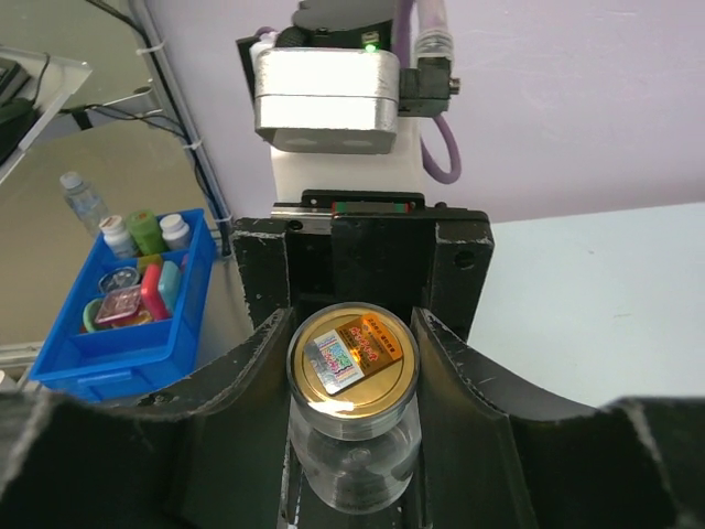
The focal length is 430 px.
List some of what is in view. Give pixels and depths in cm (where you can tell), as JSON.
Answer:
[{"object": "cap", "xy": [353, 362]}, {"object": "blue bin", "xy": [121, 320], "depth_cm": 65.2}]

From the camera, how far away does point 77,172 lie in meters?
0.791

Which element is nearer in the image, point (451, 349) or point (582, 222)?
point (451, 349)

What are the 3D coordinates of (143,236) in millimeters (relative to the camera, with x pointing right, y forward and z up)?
(-383, 769, 56)

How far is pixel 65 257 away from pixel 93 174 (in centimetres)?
21.4

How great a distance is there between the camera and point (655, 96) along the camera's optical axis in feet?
2.337

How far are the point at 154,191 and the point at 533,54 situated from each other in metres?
0.703

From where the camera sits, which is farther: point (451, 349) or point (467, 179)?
point (467, 179)

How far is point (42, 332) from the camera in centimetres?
75.5

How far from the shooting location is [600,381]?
0.563m

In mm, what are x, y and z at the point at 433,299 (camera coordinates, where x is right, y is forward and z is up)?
(31, 175, -13)

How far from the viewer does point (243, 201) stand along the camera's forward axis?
822 mm

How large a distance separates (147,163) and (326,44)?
0.696 meters

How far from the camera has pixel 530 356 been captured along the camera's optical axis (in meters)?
0.603

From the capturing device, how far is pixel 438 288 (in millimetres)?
171

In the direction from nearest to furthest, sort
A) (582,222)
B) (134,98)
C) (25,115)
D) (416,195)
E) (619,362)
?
(416,195)
(25,115)
(619,362)
(134,98)
(582,222)

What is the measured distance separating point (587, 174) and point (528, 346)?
0.396m

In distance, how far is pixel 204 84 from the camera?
675 mm
